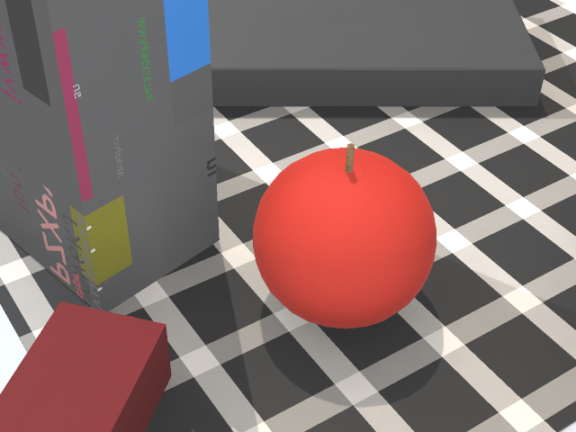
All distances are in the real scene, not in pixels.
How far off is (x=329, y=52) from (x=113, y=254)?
0.549ft

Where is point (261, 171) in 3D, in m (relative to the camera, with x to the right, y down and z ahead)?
(-0.012, -0.019, 0.387)

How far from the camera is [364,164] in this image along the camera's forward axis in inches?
11.62

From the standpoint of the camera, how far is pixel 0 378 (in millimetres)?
300

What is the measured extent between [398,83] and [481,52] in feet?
0.146

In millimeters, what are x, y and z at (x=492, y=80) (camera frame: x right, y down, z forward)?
(97, -64, 419)

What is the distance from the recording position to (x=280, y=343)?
1.024 feet

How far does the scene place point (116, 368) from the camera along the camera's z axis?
0.884ft

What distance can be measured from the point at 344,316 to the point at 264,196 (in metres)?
0.050

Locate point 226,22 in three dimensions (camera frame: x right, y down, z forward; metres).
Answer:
(-0.031, -0.097, 0.444)

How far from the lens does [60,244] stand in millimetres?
316

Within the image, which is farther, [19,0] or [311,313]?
[311,313]

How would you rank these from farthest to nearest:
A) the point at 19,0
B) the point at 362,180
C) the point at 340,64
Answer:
the point at 340,64
the point at 362,180
the point at 19,0

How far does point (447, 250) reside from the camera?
0.350 metres

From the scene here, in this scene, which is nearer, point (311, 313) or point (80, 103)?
point (80, 103)

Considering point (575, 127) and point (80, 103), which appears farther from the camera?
point (575, 127)

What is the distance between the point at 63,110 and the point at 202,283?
0.097 m

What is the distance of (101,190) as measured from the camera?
0.949 feet

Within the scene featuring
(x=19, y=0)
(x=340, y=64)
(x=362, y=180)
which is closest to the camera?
(x=19, y=0)

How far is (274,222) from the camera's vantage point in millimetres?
291

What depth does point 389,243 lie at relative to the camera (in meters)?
0.281

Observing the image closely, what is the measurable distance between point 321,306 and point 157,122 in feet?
0.267
